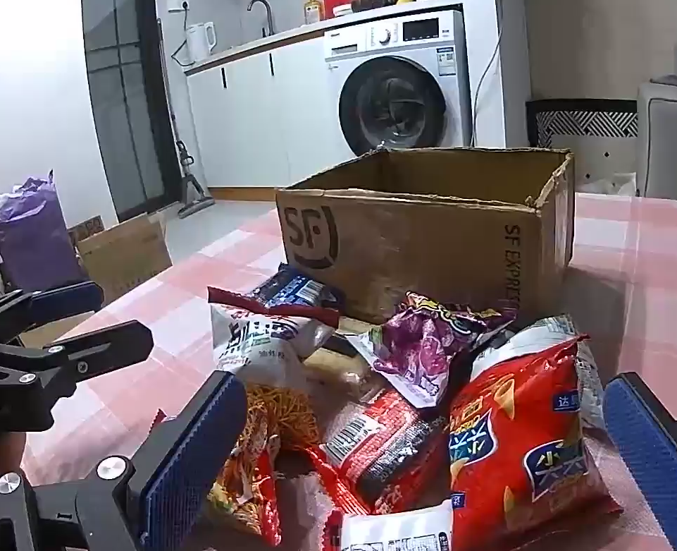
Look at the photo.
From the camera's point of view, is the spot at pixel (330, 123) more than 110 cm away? Yes
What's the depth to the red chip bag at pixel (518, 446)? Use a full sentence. The red chip bag at pixel (518, 446) appears at a camera distance of 16 cm.
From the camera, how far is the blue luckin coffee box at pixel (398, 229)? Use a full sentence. I can't see the blue luckin coffee box here.
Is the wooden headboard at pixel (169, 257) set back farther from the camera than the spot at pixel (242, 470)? I don't see any wooden headboard in this image.
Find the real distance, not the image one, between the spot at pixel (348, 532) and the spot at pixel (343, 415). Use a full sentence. The 3D distance between the spot at pixel (348, 532) and the spot at pixel (343, 415) comes to 11 cm.
